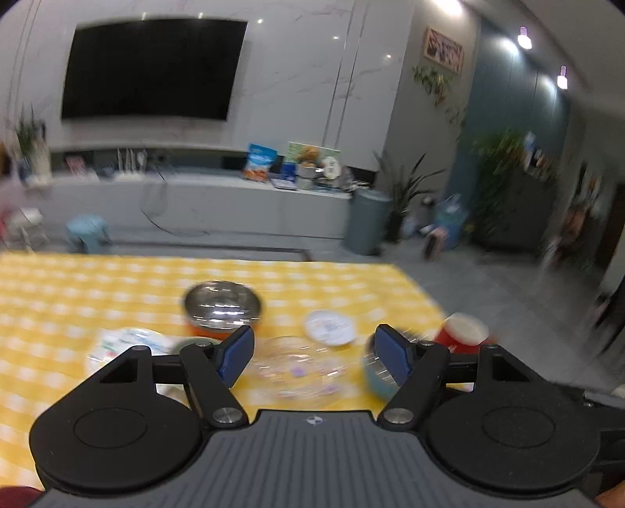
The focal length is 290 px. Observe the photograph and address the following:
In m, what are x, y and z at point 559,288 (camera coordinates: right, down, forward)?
(2.625, 0.301, 2.280)

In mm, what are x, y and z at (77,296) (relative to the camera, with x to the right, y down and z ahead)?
(-463, 70, 431)

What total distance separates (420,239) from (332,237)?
92.5 cm

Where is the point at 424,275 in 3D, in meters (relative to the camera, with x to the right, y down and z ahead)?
(0.729, 0.095, 1.828)

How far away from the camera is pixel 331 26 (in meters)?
1.540

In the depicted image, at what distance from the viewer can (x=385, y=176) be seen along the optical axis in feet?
7.092

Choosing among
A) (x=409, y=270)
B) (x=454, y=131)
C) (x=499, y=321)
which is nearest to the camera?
(x=499, y=321)

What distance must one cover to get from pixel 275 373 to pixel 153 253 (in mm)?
1303

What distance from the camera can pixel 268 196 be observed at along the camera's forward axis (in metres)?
1.798

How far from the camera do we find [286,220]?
1.903 meters

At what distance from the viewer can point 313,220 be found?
6.414 ft

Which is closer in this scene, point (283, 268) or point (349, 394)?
point (349, 394)

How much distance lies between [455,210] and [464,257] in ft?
1.390

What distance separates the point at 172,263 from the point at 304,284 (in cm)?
31.0

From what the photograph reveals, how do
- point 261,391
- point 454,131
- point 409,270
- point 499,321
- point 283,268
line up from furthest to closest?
point 454,131
point 409,270
point 499,321
point 283,268
point 261,391

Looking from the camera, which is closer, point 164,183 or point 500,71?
point 164,183

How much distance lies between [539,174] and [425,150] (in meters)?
1.565

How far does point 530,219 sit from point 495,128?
1106 millimetres

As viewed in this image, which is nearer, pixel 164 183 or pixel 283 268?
pixel 283 268

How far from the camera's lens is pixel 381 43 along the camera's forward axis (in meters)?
1.678

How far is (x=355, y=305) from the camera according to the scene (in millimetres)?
613

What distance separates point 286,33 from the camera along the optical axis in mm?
1497

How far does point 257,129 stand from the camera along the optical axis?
70.75 inches
